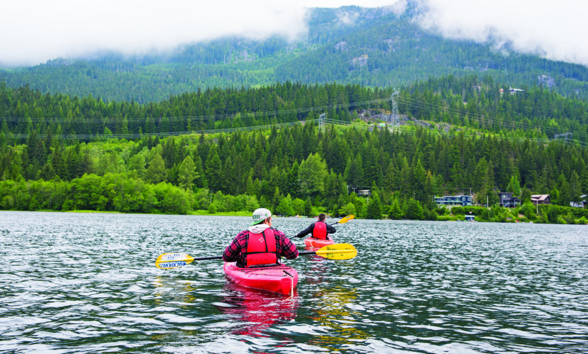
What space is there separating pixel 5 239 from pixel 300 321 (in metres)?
34.3

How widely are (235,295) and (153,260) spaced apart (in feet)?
38.8

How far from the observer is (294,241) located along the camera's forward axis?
42.2m

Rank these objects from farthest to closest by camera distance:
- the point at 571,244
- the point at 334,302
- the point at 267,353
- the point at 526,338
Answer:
1. the point at 571,244
2. the point at 334,302
3. the point at 526,338
4. the point at 267,353

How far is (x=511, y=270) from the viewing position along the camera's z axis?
27.8m

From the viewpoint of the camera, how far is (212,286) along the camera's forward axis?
63.6 ft

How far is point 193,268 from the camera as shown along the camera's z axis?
24953 millimetres

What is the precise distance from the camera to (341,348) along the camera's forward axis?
11.0 m

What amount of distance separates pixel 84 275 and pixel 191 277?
486cm

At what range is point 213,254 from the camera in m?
30.1

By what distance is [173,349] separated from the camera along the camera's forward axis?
35.2 feet

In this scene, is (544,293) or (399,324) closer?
(399,324)

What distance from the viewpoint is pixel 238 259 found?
18.4m

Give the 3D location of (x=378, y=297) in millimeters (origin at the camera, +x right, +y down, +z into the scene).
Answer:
(3335, 4751, 17797)

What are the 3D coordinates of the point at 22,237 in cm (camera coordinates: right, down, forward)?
(-2452, 542, 4066)

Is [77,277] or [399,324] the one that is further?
[77,277]

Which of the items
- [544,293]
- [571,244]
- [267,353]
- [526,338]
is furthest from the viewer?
[571,244]

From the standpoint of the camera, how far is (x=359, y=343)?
11.5 metres

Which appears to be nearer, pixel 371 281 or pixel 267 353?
pixel 267 353

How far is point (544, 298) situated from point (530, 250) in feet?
91.6

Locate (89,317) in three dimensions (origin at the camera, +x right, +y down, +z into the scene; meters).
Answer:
(-6.19, 4.25, 13.66)

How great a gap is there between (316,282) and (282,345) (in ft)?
32.7

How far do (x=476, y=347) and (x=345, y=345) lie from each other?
133 inches
